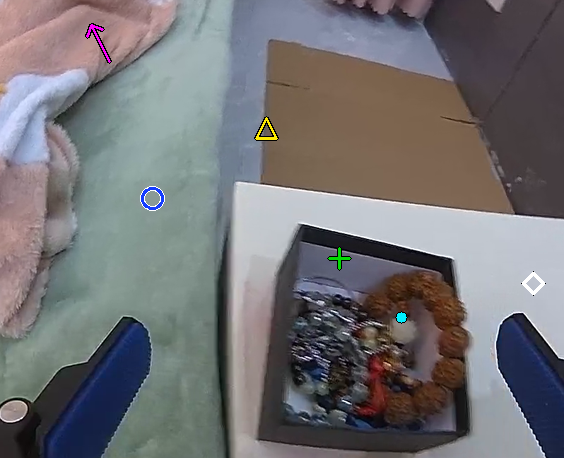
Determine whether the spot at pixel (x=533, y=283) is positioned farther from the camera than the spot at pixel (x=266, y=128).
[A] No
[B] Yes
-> A
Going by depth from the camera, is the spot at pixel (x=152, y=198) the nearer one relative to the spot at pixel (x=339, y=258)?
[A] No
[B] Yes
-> A
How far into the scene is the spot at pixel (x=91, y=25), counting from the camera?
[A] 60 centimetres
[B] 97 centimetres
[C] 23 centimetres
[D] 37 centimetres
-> D
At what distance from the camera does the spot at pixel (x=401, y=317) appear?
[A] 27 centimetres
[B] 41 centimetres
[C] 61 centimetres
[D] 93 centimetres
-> A
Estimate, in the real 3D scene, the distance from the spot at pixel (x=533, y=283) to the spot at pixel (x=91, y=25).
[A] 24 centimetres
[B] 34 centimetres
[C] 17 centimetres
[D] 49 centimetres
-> D
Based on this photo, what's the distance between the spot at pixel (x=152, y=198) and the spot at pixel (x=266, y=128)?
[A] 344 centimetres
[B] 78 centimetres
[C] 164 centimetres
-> B
